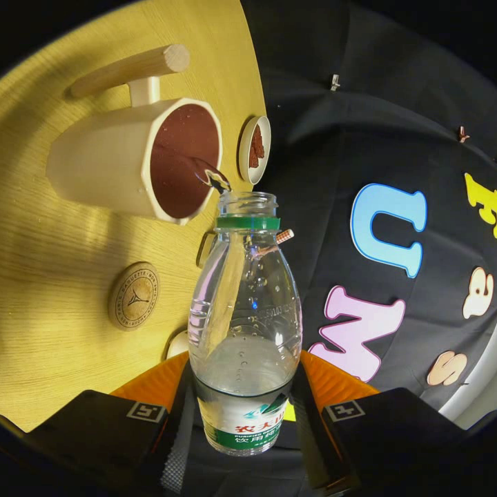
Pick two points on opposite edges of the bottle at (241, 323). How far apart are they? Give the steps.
Physical size ≈ 5.4 cm
Edges: (188, 323), (301, 323)
Size in the image = 301 - 188 = 113 px
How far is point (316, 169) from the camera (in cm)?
69.3
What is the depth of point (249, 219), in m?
0.10
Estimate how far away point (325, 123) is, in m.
0.71
